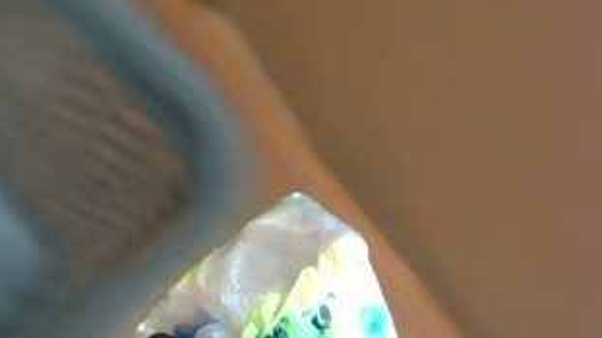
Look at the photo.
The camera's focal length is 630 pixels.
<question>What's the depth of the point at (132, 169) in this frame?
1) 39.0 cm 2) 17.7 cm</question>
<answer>1) 39.0 cm</answer>
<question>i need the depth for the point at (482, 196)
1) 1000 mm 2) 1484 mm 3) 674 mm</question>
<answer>3) 674 mm</answer>
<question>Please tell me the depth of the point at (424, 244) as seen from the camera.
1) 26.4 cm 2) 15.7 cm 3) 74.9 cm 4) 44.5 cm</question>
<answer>3) 74.9 cm</answer>
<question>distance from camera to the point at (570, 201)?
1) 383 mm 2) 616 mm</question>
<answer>2) 616 mm</answer>
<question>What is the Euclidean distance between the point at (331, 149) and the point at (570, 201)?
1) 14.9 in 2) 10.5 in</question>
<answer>2) 10.5 in</answer>
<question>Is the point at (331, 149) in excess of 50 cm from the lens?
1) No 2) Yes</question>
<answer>2) Yes</answer>
